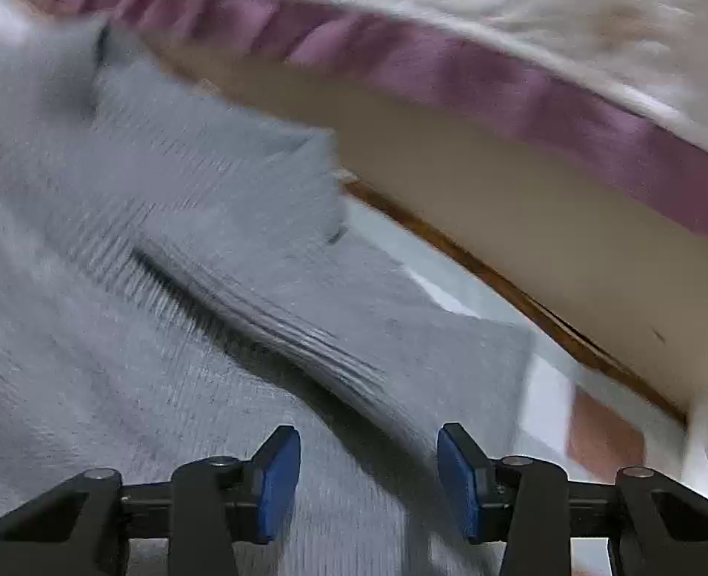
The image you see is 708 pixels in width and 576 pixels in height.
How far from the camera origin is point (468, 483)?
101mm

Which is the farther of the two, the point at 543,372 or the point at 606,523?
the point at 543,372

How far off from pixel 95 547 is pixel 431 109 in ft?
0.994

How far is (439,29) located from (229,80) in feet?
0.485

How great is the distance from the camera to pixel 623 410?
32.5 cm

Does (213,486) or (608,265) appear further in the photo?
(608,265)

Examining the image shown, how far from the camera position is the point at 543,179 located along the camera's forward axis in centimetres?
31.8

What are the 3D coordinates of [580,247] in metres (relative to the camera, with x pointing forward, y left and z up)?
(0.335, -0.146, 0.027)

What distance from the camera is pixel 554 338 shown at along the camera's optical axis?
0.353 m

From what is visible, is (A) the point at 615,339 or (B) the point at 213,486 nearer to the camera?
(B) the point at 213,486

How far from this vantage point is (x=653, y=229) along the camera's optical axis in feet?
1.010

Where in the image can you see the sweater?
(41, 282)

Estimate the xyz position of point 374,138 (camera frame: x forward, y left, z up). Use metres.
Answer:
(0.345, -0.013, 0.095)

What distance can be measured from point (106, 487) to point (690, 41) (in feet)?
1.057

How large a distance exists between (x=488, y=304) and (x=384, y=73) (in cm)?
16.1

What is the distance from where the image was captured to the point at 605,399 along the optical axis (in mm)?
326

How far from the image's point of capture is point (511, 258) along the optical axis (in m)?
0.357

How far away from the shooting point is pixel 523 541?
0.224ft
